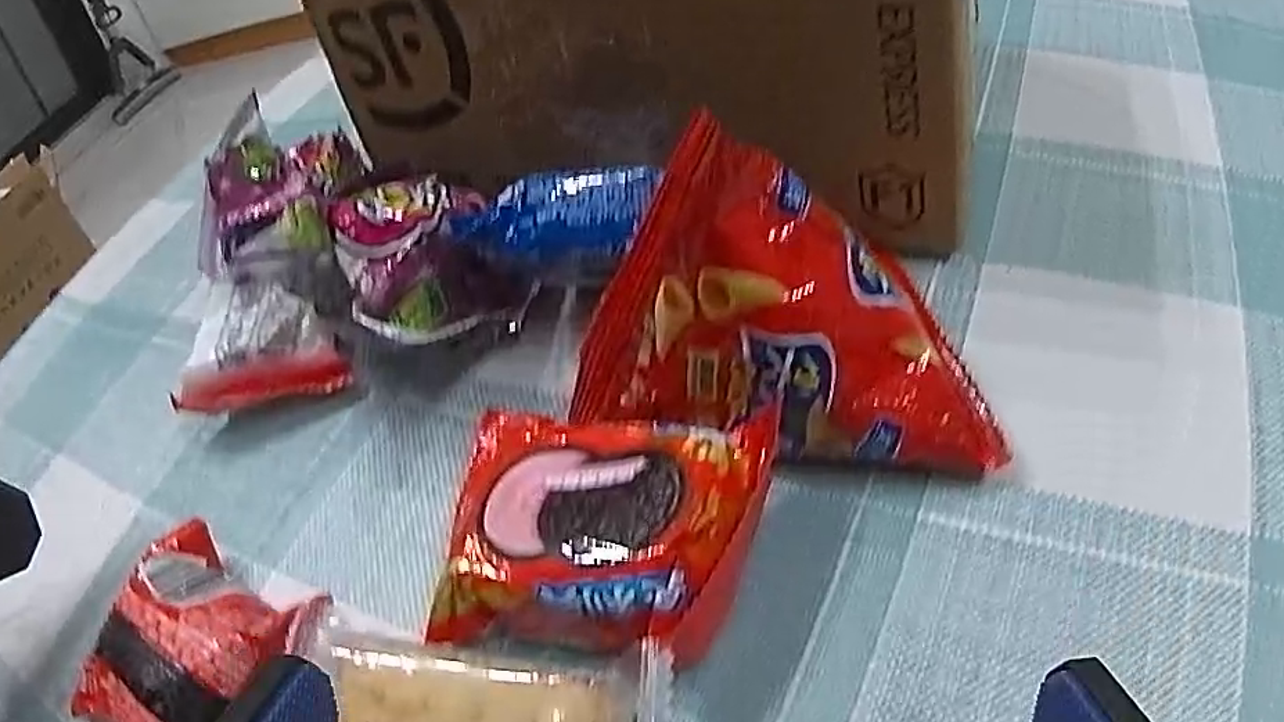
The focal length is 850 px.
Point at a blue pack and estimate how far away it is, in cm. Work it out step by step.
Pixel: (571, 208)
Edges: (553, 172), (560, 275)
Size in pixels = √((560 − 553)² + (275 − 172)²) = 103 px
Physical size ≈ 3.2 cm
Depth = focal length × physical size ÷ size in pixels = 850 × 3.2 ÷ 103 = 26.4 cm
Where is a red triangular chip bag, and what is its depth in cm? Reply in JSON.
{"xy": [786, 333], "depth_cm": 20.1}
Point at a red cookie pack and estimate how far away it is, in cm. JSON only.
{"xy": [605, 534], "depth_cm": 18.8}
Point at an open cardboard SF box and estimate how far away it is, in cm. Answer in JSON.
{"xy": [689, 28], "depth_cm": 23.3}
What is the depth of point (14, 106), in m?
2.133
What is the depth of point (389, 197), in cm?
27.2
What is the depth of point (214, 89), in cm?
235.4
